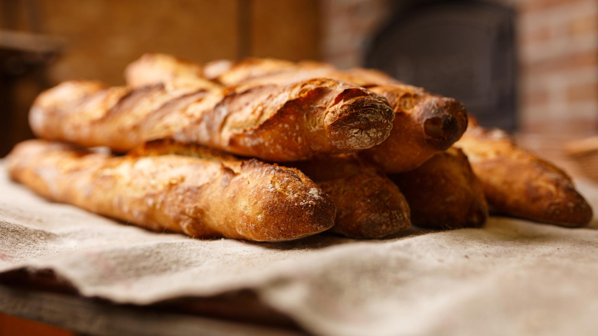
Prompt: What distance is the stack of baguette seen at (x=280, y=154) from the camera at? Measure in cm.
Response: The depth is 50.7 centimeters.

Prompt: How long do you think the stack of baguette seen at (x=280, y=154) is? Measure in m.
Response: Somewhere around 0.500 meters.

